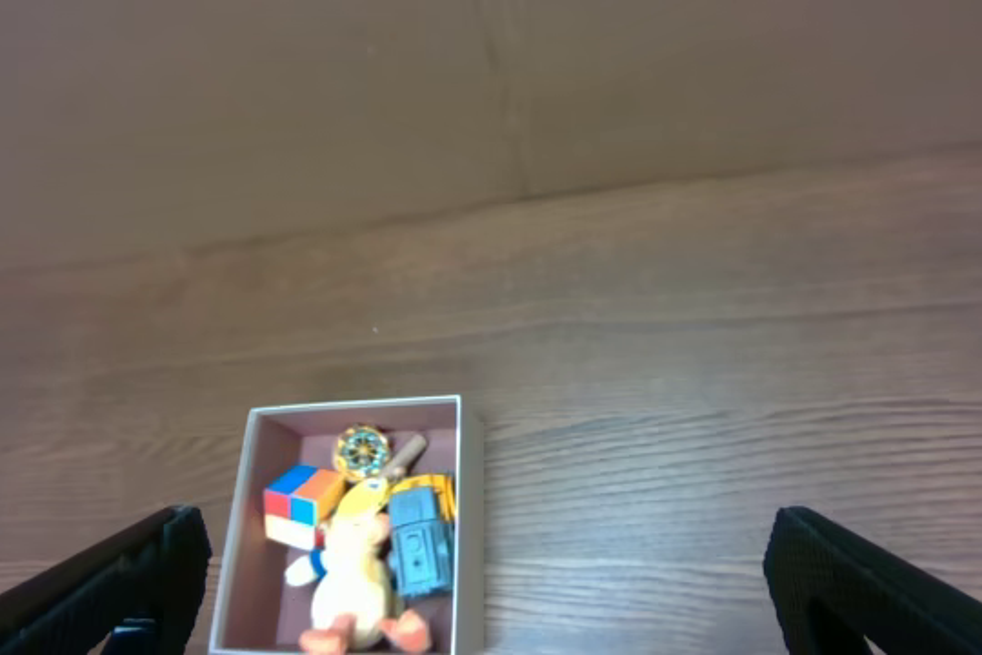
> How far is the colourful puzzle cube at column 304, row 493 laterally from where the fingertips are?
15.0 centimeters left
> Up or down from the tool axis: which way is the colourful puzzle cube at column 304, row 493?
down
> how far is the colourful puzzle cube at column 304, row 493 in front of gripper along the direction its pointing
about 32.3 centimeters
